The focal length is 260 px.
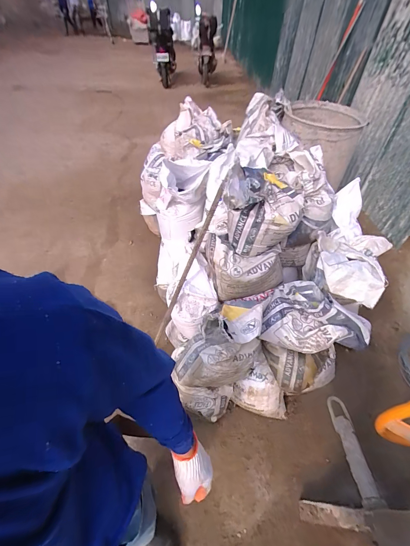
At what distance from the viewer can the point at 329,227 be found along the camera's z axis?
133.0 centimetres

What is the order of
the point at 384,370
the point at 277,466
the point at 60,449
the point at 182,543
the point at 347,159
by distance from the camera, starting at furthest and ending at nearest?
the point at 347,159, the point at 384,370, the point at 277,466, the point at 182,543, the point at 60,449

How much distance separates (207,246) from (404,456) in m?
1.312

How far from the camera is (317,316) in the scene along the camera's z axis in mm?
1072

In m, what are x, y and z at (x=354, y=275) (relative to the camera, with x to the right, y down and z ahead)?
(0.684, 0.009, 1.188)

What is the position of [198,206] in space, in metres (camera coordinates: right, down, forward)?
(-0.035, -0.361, 1.407)

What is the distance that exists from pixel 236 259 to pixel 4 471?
104.3 centimetres

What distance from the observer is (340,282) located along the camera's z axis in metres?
1.213

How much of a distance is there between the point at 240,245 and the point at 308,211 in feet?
1.225

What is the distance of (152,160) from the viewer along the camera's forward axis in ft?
7.522

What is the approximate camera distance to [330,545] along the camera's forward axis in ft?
3.320

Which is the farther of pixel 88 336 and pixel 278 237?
pixel 278 237

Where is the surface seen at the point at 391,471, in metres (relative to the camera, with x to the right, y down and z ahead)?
(0.844, 0.901, 1.174)

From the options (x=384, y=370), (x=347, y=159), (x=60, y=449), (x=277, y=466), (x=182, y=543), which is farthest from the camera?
(x=347, y=159)

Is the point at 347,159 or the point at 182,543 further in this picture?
the point at 347,159

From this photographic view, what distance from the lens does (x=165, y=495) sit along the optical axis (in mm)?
1078

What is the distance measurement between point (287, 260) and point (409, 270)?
1.358 m

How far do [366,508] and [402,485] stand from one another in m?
0.381

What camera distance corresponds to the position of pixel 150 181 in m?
1.958

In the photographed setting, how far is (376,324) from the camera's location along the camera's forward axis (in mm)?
1696

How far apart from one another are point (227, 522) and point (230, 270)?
1033 mm

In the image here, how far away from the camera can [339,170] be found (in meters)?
1.846

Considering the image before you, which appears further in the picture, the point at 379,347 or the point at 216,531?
the point at 379,347
